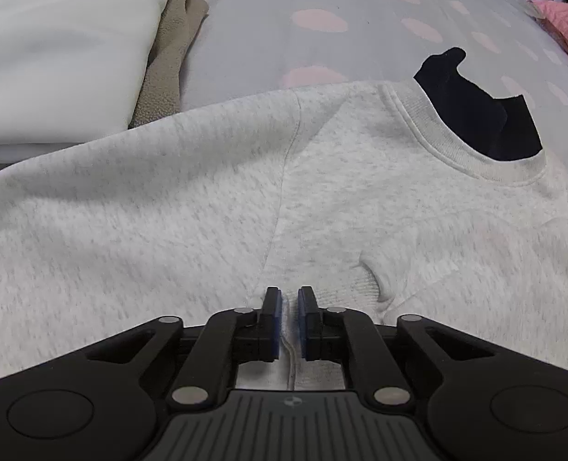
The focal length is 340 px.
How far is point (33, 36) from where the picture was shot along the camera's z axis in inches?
5.53

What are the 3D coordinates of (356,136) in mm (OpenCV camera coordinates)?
(54, -70, 246)

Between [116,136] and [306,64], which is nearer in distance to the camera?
[116,136]

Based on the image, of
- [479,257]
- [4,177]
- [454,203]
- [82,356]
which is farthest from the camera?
[454,203]

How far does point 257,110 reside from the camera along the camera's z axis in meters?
0.19

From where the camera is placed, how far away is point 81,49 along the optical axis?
0.502 feet

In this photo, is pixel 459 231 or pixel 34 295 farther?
pixel 459 231

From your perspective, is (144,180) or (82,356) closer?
(82,356)

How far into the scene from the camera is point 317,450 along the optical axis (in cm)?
4.7

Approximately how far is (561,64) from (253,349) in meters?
0.94

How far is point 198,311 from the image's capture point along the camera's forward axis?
0.532ft

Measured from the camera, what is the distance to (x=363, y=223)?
7.99 inches

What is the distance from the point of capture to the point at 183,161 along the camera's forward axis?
0.18 metres

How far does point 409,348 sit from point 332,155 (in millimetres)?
175

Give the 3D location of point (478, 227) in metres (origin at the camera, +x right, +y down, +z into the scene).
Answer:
(0.126, -0.001, 0.198)

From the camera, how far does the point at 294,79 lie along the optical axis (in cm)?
28.6

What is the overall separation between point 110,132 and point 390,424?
0.17 metres

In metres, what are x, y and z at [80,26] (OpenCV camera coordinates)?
(-0.126, -0.122, 0.156)

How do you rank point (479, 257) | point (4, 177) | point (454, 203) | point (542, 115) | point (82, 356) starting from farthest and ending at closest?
1. point (542, 115)
2. point (454, 203)
3. point (479, 257)
4. point (4, 177)
5. point (82, 356)

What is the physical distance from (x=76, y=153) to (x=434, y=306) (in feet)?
0.66

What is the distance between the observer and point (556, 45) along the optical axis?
0.65 metres

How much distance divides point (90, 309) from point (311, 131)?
17.8cm

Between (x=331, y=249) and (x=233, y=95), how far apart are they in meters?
0.16
